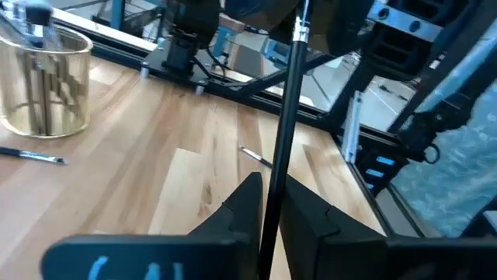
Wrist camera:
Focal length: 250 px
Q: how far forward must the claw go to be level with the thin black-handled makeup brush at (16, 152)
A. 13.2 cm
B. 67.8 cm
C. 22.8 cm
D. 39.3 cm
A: A
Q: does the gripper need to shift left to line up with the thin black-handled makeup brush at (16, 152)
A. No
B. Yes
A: B
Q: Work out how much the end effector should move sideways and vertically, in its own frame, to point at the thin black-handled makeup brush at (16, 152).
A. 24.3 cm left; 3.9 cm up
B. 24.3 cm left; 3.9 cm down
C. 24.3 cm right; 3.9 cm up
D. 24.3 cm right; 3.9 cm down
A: B
